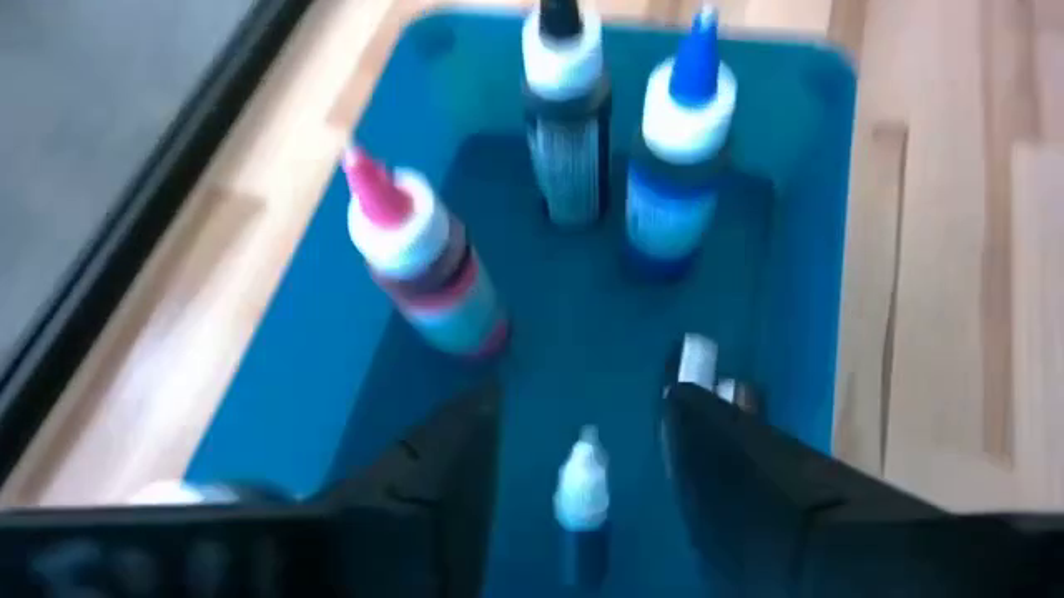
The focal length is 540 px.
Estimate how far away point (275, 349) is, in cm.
21.8
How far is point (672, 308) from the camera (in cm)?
26.8
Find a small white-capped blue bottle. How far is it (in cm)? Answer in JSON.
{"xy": [689, 105], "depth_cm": 18.1}
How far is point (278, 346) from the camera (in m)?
0.220
